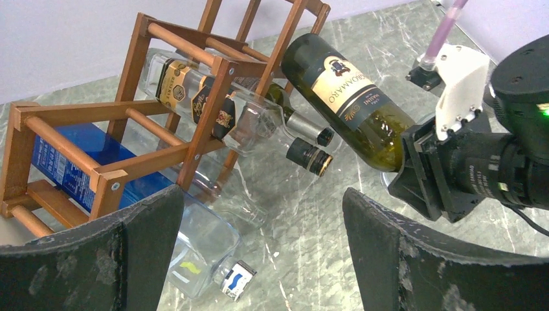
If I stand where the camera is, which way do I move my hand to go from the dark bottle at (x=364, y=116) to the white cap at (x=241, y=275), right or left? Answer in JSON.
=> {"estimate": "left"}
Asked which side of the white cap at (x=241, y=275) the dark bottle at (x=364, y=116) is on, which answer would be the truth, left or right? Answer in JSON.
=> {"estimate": "right"}
